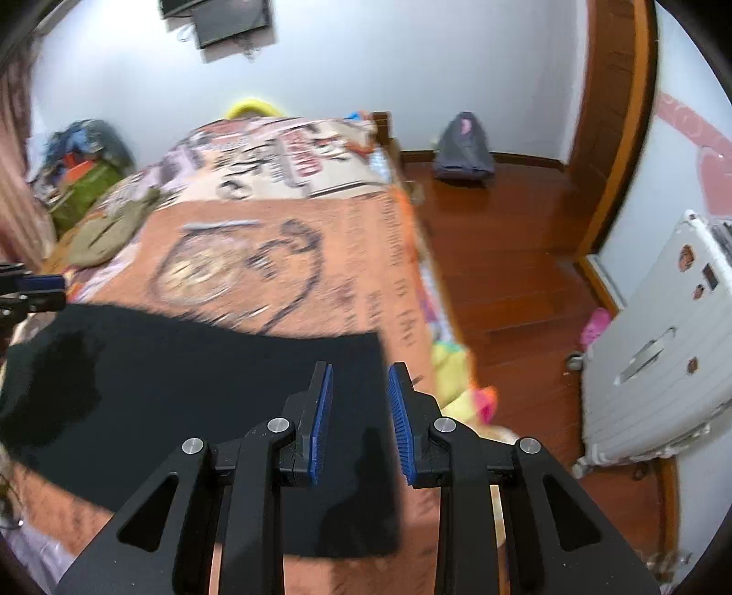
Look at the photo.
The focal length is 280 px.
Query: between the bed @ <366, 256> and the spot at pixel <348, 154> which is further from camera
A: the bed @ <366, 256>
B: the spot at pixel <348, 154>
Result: B
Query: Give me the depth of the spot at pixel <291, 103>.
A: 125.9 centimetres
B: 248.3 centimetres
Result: A
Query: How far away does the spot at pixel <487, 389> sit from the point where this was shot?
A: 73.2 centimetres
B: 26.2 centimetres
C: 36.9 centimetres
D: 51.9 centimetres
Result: B
